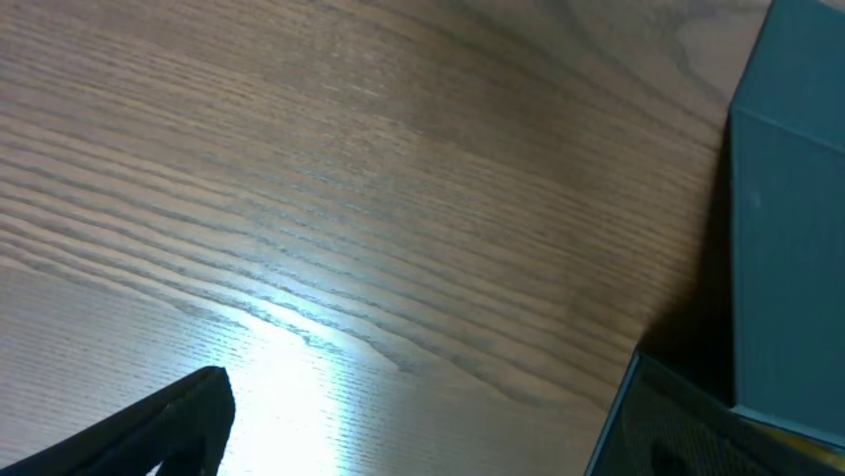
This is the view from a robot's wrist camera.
How much more must the gripper move forward for its fingers to be level with the container at <792, 198>?
Approximately 17.2 centimeters
Please say if the container at <792, 198> is on the left or right of the tool.
Right
